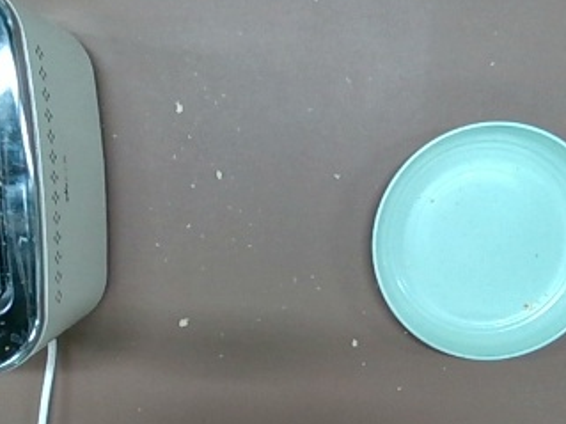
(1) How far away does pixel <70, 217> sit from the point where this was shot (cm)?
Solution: around 47.4 cm
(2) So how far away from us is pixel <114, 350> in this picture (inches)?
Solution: around 23.5 in
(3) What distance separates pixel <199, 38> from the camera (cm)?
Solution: around 58.2 cm
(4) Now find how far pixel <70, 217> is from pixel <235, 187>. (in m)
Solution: around 0.159 m
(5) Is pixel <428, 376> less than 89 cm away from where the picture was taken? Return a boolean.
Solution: true
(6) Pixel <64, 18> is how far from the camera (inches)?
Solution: around 22.9 in
